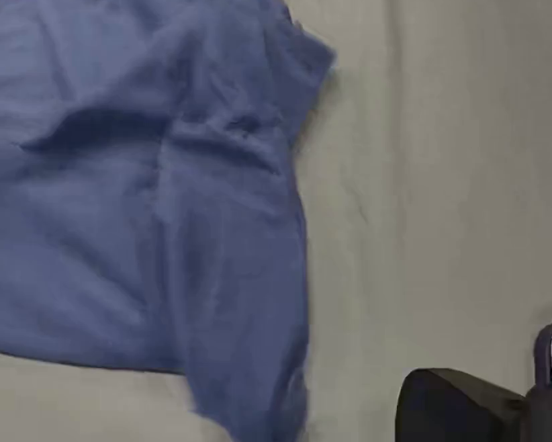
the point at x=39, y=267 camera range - 186 mm.
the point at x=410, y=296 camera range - 185 mm.
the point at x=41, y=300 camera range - 181 mm.
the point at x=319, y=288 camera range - 188 mm.
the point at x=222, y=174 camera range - 202 mm.
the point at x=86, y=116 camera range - 211 mm.
